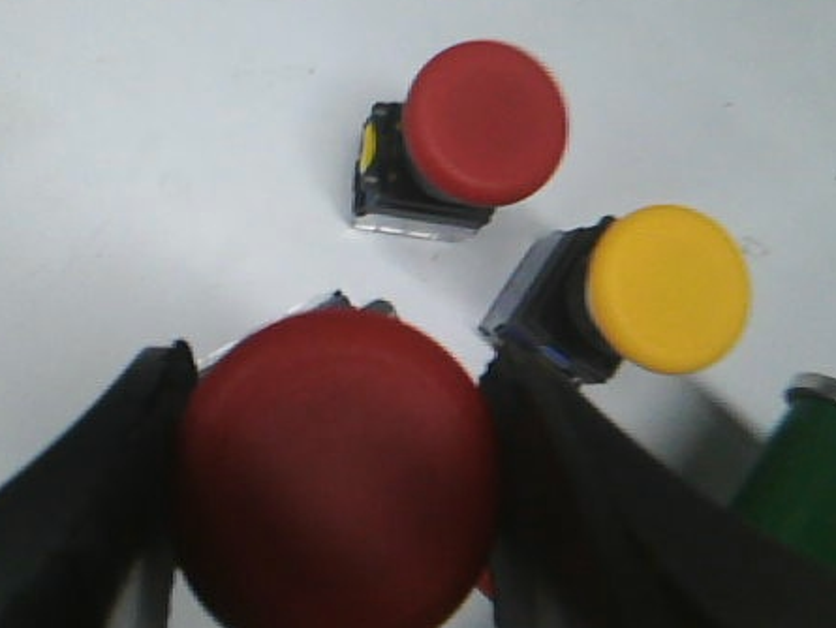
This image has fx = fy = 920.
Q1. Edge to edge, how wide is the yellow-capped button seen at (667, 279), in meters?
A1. 0.038

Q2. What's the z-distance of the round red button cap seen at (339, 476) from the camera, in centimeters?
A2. 10.5

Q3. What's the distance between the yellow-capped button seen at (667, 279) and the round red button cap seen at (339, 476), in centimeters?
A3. 12.7

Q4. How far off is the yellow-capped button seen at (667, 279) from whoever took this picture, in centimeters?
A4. 20.8

